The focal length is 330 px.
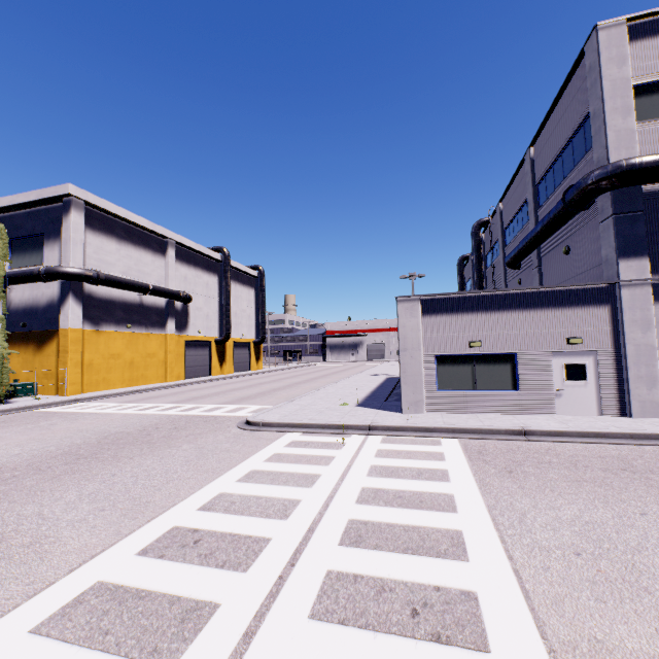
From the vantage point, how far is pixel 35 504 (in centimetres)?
680

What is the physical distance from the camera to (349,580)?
4.27 m

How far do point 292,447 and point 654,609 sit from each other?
818cm

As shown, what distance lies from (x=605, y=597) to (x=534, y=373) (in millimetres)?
10237

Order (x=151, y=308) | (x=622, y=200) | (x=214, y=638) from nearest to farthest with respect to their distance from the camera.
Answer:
(x=214, y=638), (x=622, y=200), (x=151, y=308)

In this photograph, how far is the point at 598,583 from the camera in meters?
4.08

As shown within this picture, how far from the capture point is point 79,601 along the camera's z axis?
4027 millimetres

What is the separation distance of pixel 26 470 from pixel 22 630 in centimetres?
718

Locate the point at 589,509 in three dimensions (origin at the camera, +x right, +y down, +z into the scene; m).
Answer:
(4.66, 3.22, 5.91)

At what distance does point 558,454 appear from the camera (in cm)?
888

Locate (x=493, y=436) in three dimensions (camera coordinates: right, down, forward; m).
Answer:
(5.30, 3.44, 10.64)

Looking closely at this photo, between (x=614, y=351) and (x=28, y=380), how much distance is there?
3687cm

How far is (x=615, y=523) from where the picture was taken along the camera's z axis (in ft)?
17.7

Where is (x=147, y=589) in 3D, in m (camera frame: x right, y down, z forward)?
(-2.32, 3.32, 4.21)

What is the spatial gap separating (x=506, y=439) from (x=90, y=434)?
15.2 m

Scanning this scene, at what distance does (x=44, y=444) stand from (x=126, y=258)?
22.8 meters

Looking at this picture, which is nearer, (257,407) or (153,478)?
(153,478)

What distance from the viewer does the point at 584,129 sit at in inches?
573

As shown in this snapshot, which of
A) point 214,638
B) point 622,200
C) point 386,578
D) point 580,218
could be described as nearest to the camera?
point 214,638

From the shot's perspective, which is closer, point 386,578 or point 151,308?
point 386,578

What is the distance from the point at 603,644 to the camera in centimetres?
325

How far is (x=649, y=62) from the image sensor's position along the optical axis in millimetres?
12375
